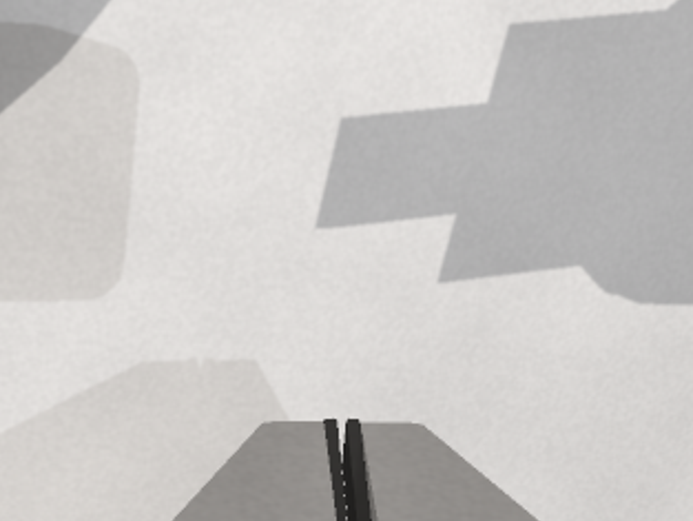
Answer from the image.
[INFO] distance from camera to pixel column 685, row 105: 14.1 cm
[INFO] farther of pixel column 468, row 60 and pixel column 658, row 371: pixel column 658, row 371
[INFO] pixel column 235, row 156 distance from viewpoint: 12.8 cm
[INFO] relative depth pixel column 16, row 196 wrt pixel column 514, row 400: -2.6 cm
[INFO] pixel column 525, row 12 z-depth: 13.2 cm
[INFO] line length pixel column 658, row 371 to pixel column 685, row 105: 3.3 cm
